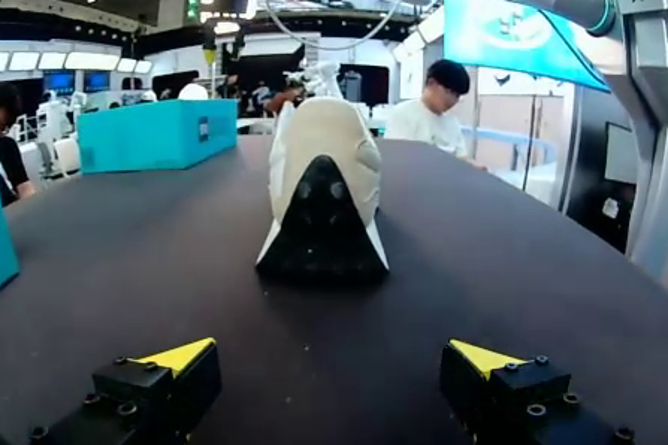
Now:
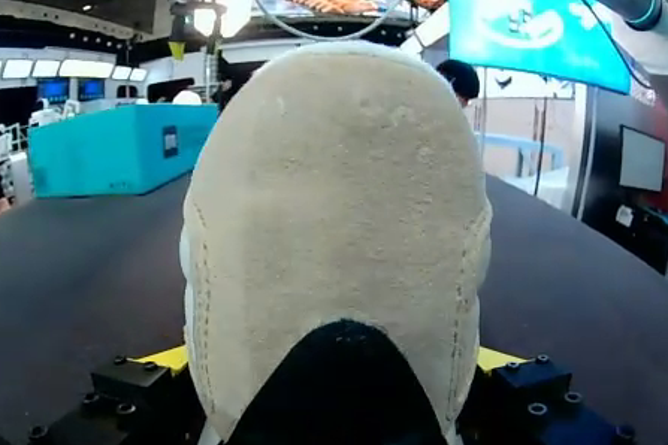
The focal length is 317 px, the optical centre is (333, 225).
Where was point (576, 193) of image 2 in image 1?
[563, 186]
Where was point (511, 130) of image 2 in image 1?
[508, 126]
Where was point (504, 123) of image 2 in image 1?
[502, 119]
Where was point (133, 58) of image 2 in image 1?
[138, 51]
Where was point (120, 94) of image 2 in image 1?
[125, 86]
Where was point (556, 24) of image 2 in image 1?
[544, 27]
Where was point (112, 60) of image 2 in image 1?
[118, 52]
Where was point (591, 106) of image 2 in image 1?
[577, 104]
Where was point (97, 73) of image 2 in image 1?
[103, 66]
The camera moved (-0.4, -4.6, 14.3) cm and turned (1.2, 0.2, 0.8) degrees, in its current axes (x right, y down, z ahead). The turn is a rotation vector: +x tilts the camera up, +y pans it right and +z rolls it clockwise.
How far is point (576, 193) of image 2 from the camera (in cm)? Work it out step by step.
In image 1: (563, 186)
Lens distortion: too large to triangulate
Depth ≈ 143.5 cm
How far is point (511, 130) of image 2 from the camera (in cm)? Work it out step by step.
In image 1: (508, 126)
Lens distortion: too large to triangulate
Depth ≈ 352.6 cm
